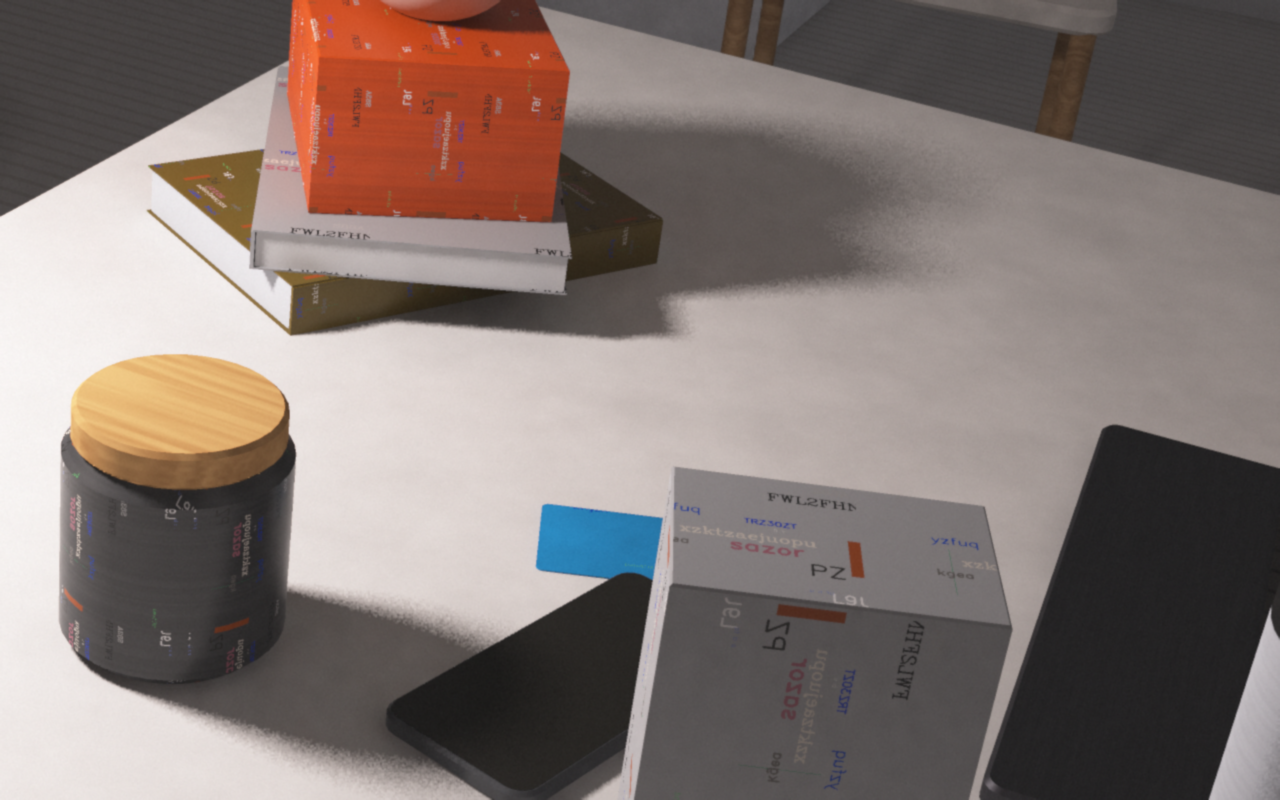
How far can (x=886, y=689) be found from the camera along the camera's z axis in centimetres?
61.8

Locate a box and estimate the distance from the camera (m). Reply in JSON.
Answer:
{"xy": [426, 111], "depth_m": 1.076}

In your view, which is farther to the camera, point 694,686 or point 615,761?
point 615,761

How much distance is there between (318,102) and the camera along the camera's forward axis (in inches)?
41.84

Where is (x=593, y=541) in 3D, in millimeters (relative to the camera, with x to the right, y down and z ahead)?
(-20, 61, 946)

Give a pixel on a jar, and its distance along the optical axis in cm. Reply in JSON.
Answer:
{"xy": [175, 518], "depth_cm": 77.8}

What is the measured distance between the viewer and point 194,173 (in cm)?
116.7

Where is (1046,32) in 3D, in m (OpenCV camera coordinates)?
(0.711, -0.643, 3.845)

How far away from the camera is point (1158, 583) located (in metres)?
0.957

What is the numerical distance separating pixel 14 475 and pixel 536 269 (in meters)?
0.283

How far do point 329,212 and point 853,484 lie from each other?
0.966ft

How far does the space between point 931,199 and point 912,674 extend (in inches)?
30.19

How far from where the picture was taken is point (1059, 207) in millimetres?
1365

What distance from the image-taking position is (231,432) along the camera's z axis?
790 millimetres

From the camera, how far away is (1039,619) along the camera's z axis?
0.920 m

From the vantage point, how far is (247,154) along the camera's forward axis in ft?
3.934

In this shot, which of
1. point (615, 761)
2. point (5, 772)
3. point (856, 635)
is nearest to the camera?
point (856, 635)

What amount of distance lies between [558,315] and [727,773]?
53.1 cm

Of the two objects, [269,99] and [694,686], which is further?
[269,99]
